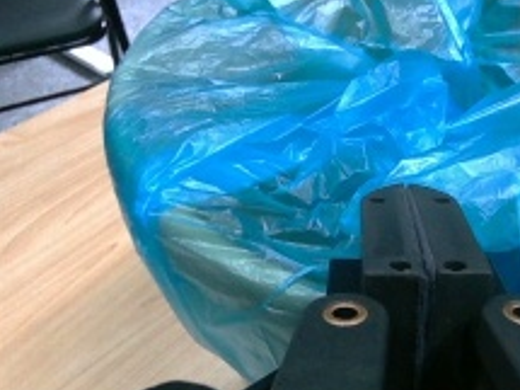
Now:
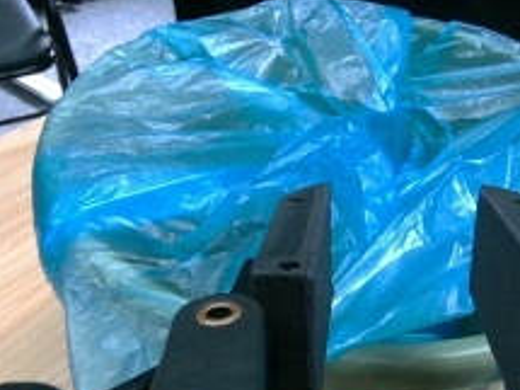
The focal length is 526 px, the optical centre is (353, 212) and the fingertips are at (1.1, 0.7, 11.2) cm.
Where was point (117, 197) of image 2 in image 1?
[208, 154]
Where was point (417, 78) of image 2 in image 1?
[490, 34]
